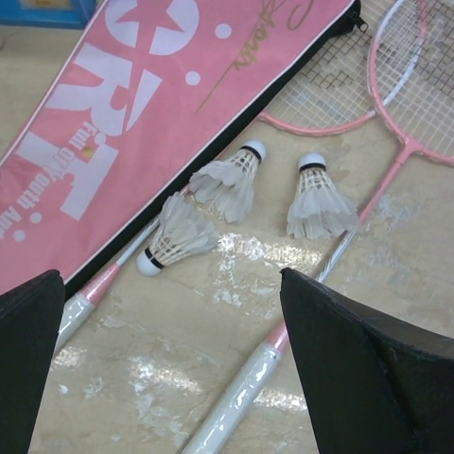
Q1. Is the white racket handle located at (218, 426) positioned less than 100 millimeters from the arm's fingertips? Yes or no?
A1. No

Q2. The white shuttlecock located at (322, 213) sideways from the fingers: how far in millimeters?
A2. right 137

Q3. Along the approach direction, how far is the white shuttlecock located at (322, 213) past the fingertips in millimeters?
A3. 152

